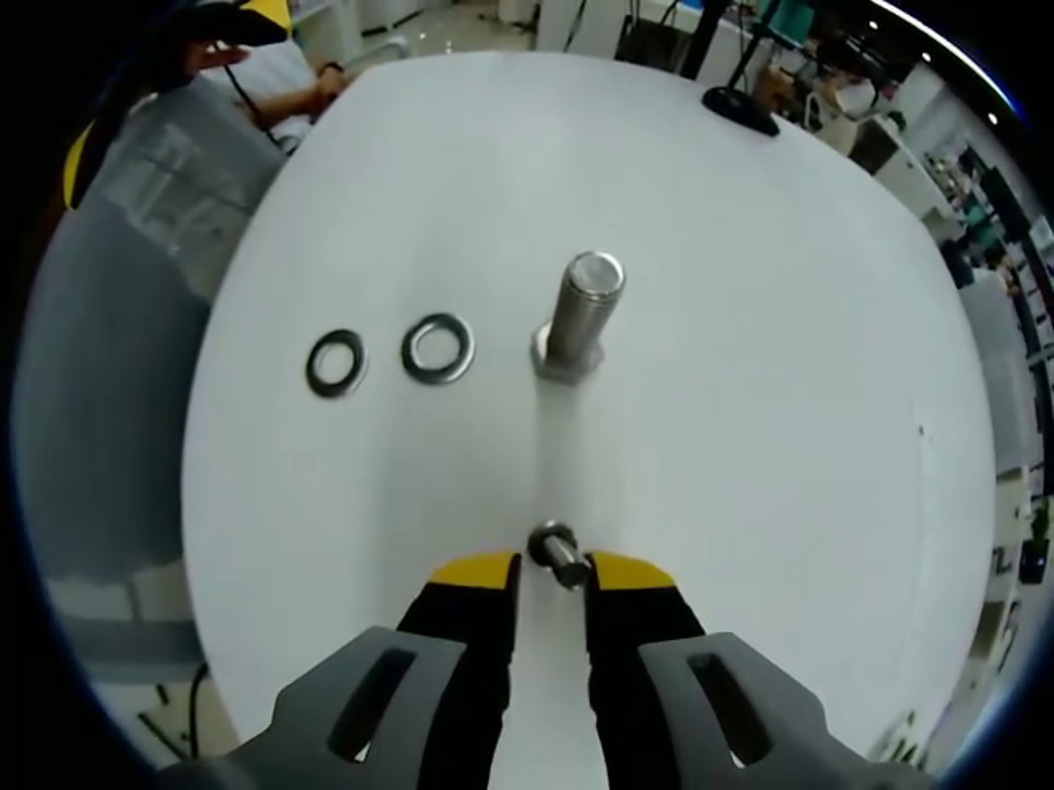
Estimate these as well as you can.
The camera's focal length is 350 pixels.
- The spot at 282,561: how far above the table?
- 0 millimeters
